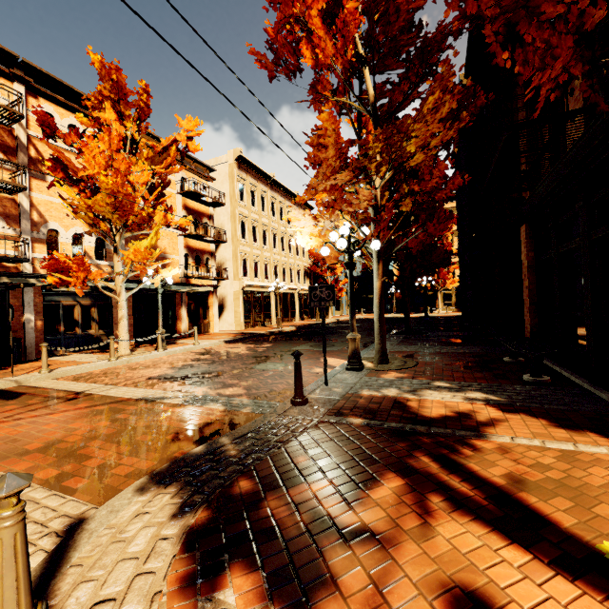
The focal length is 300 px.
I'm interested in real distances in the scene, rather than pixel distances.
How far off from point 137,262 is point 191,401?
688 cm

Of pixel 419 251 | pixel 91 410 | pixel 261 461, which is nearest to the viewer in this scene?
pixel 261 461

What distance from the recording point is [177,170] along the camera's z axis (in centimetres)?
1126

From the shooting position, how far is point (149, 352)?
1229cm

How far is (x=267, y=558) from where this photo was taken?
2.11 meters

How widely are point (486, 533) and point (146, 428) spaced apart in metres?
4.43

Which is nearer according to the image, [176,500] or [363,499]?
[363,499]

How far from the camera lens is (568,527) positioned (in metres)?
2.14

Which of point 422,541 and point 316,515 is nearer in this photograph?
point 422,541

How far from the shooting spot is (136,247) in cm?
1035

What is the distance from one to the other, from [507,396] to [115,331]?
54.2 feet

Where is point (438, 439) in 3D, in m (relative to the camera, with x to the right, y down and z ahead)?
(1.57, 1.58, 3.57)

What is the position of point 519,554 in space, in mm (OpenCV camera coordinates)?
(1349, 1570, 1914)

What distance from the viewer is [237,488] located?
2.93 m

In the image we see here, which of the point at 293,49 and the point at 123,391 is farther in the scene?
the point at 293,49

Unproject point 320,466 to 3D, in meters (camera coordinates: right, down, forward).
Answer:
(0.16, 1.66, 3.11)

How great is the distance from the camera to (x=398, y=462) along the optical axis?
307 cm

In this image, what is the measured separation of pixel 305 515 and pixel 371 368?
5.18 meters

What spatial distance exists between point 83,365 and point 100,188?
6116mm

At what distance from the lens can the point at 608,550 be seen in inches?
74.2

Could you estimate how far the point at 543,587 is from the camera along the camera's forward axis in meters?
1.70

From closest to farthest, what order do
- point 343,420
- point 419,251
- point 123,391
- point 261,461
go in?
1. point 261,461
2. point 343,420
3. point 123,391
4. point 419,251

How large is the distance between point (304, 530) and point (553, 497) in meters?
2.02
